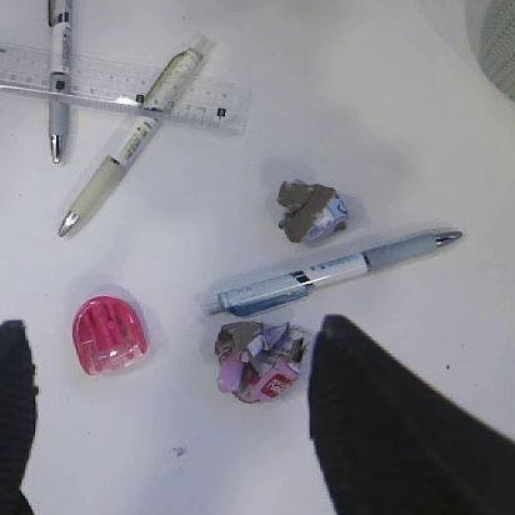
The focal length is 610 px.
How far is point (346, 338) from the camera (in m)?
0.106
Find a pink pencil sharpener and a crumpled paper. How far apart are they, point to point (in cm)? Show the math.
Pink pencil sharpener: at (110, 333), depth ≈ 33.6 cm
Crumpled paper: at (261, 359), depth ≈ 32.2 cm
Offset across the image ≈ 8.1 cm
Depth offset = 33.6 - 32.2 = 1.4 cm
Total distance = √(offset across the image² + depth offset²) = √(8.1² + 1.4²) = 8.2 cm
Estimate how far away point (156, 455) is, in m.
0.339
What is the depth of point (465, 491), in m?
0.065
